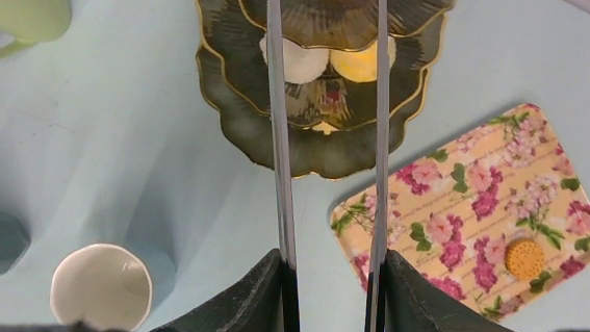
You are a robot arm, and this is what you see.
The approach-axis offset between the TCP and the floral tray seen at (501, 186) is 25.2 centimetres.
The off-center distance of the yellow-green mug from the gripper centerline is 28.4 centimetres to the left.
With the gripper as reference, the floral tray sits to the right.
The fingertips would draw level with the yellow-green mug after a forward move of 30.3 centimetres.
